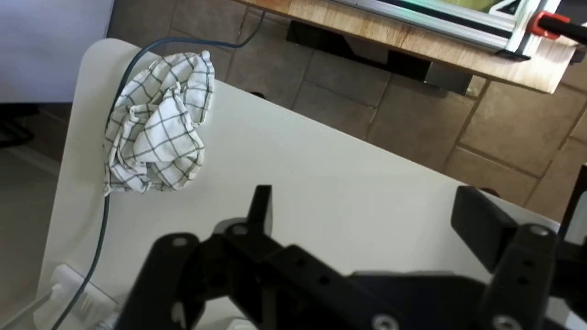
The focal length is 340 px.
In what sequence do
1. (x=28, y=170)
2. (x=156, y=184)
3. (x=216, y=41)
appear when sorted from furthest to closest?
(x=28, y=170) → (x=216, y=41) → (x=156, y=184)

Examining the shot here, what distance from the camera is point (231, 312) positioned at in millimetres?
724

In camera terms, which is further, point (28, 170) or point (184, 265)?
point (28, 170)

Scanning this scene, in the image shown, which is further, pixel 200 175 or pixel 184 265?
pixel 200 175

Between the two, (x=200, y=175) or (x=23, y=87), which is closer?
(x=200, y=175)

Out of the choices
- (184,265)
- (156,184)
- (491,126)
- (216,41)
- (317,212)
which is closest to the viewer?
(184,265)

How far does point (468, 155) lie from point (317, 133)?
0.842 metres

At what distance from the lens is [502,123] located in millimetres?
1154

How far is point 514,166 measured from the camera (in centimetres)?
117.2

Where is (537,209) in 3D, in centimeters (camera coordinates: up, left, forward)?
(-15.2, -84.7, 118.0)

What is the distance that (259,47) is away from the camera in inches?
51.62

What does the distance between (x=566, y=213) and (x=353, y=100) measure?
0.840 meters

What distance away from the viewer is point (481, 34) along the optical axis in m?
0.462

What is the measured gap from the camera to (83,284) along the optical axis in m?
0.763

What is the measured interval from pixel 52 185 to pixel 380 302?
187.7cm

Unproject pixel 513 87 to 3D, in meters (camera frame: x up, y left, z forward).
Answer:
(0.261, -0.724, 1.122)

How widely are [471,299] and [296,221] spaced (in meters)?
0.559

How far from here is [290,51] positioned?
1278mm

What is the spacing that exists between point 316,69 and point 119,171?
32.84 inches

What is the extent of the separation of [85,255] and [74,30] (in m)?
0.986

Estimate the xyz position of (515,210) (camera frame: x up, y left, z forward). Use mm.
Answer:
(-71, -349, 535)

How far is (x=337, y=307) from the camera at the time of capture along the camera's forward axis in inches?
2.90

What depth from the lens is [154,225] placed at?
2.399 ft
